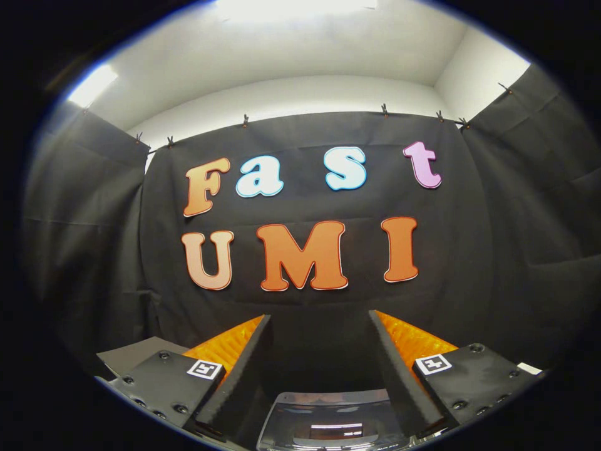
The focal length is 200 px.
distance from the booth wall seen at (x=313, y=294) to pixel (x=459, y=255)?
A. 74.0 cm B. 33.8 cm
A. 74.0 cm
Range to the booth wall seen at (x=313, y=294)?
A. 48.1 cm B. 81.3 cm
B. 81.3 cm
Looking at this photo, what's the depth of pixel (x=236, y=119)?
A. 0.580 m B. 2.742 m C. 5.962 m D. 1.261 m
D. 1.261 m
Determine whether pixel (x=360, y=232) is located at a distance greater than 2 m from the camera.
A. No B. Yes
A. No
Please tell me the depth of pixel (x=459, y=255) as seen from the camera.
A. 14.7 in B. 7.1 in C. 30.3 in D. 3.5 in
C. 30.3 in
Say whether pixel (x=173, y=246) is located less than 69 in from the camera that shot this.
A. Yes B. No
A. Yes
